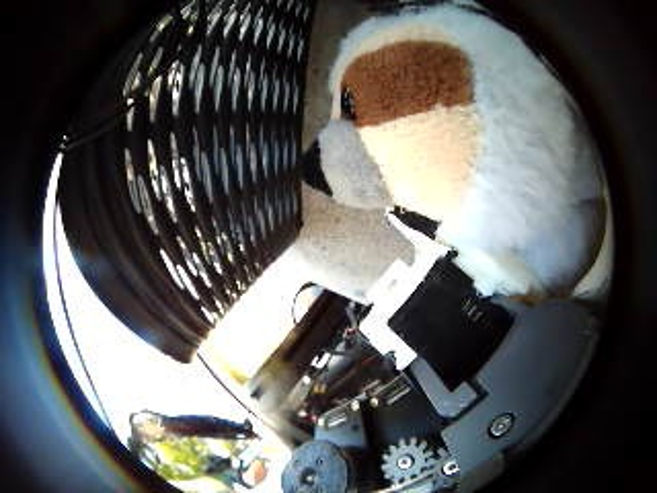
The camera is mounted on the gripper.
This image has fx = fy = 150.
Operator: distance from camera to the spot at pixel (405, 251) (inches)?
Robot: I'd say 4.2in.
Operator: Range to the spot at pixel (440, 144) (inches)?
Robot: It's about 2.5in away.
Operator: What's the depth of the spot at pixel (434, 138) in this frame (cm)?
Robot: About 6.2cm.
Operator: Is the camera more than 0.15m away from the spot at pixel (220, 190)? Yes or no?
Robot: No.
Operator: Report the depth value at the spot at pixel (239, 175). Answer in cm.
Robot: The spot at pixel (239, 175) sits about 6.9cm away.
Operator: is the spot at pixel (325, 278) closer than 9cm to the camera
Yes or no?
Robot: No.
